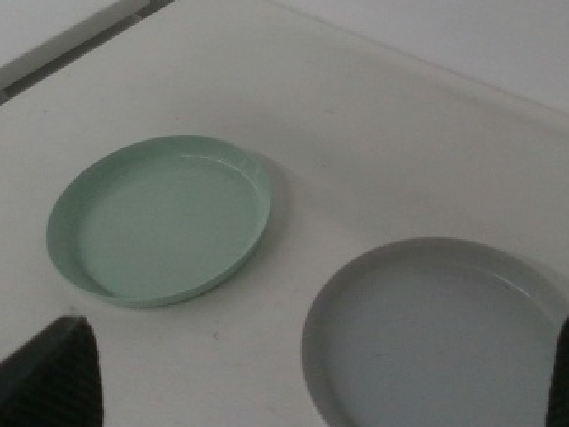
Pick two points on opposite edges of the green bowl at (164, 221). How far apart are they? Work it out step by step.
Actual size ≈ 18.4 cm
Opposite edges: (52, 258), (269, 186)
Apparent size = √((269 - 52)² + (258 - 186)²) = 229 px
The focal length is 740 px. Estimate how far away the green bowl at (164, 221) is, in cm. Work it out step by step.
Depth = focal length · actual size / apparent size = 740 · 18.4 / 229 = 59.5 cm
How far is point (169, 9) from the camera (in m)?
0.861
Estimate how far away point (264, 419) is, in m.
0.494
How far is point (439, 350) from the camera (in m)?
0.513
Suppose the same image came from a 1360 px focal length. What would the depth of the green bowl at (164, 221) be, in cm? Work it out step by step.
Depth = focal length · actual size / apparent size = 1360 · 18.4 / 229 = 109.3 cm
